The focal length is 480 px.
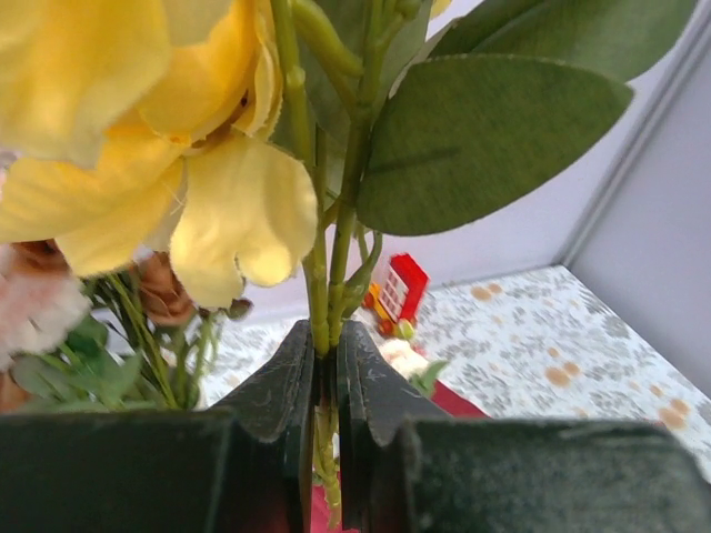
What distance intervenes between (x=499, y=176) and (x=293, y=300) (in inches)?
27.74

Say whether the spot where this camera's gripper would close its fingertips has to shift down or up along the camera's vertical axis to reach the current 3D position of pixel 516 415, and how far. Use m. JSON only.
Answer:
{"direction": "down", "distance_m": 0.200}

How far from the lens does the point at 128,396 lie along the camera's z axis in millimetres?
340

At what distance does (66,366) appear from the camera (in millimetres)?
287

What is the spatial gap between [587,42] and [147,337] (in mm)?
311

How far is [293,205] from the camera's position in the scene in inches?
3.20

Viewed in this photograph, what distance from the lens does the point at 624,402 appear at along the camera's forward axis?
767mm

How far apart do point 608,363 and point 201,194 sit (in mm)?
895

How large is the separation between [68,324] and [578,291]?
950 mm

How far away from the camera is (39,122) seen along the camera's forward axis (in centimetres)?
6.8

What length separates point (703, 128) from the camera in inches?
31.16

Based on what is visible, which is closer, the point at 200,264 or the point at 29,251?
the point at 200,264

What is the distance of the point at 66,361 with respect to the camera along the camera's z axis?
287 millimetres

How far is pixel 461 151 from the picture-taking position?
0.08 m

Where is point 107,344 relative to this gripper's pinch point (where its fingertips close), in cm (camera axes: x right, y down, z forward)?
(-15.5, 3.1, 15.6)

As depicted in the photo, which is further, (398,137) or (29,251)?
(29,251)

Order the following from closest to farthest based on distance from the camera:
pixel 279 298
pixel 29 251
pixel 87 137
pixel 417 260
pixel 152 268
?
pixel 87 137 → pixel 29 251 → pixel 152 268 → pixel 279 298 → pixel 417 260

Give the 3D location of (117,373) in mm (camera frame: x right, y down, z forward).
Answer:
(-157, 71, 307)

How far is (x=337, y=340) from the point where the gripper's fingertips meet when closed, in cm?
2.8

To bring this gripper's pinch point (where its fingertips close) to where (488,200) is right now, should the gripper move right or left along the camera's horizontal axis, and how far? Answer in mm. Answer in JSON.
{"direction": "right", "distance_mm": 31}

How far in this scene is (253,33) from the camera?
7.3cm

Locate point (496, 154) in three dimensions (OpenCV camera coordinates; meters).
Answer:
(0.024, -0.019, 0.082)

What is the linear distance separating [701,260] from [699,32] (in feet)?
1.19

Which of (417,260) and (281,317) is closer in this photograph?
(281,317)

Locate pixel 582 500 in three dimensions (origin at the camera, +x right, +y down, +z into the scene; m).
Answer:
(0.014, 0.015, 0.030)

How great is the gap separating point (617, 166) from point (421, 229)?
960mm

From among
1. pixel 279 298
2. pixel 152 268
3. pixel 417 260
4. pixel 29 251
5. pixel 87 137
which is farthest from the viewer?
pixel 417 260
